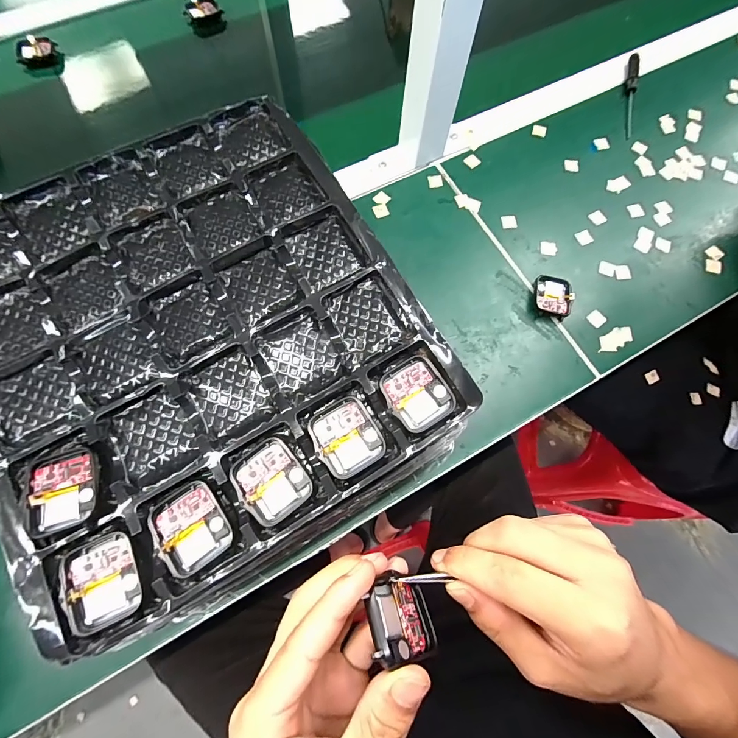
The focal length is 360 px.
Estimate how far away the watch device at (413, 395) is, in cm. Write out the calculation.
Edges: (398, 368), (434, 424)
Physical span across the view: about 4.2 cm
Span in the image = sqrt((434 - 398)^2 + (424 - 368)^2) = 67 px
Depth = focal length * physical span / span in the image = 360 * 4.2 / 67 = 22.6 cm
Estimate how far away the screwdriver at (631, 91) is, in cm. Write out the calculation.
Edges: (637, 52), (625, 138)
Physical span across the view: about 10.9 cm
Span in the image = sqrt((637 - 625)^2 + (138 - 52)^2) = 87 px
Depth = focal length * physical span / span in the image = 360 * 10.9 / 87 = 45.1 cm
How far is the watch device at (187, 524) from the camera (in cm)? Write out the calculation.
Edges: (159, 555), (223, 511)
Physical span across the view: about 4.3 cm
Span in the image = sqrt((223 - 159)^2 + (555 - 511)^2) = 78 px
Depth = focal length * physical span / span in the image = 360 * 4.3 / 78 = 19.8 cm
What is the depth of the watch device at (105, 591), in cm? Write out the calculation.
Edges: (59, 601), (137, 568)
Physical span across the view: about 4.5 cm
Span in the image = sqrt((137 - 59)^2 + (601 - 568)^2) = 85 px
Depth = focal length * physical span / span in the image = 360 * 4.5 / 85 = 19.1 cm
